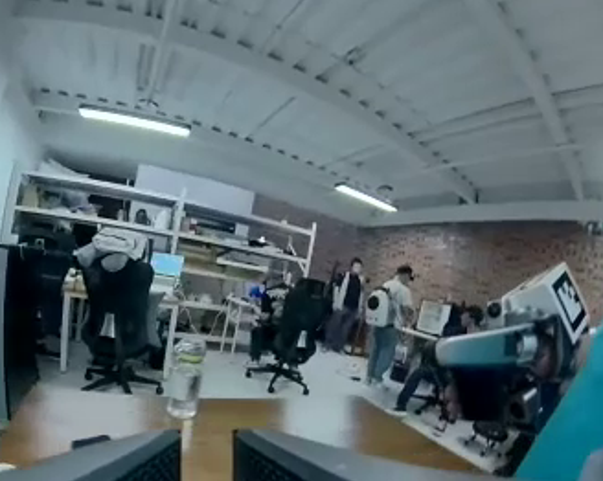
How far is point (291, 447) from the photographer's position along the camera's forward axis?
77 mm

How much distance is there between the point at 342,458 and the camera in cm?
6.9

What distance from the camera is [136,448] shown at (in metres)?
0.06

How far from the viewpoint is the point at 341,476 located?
0.06 m
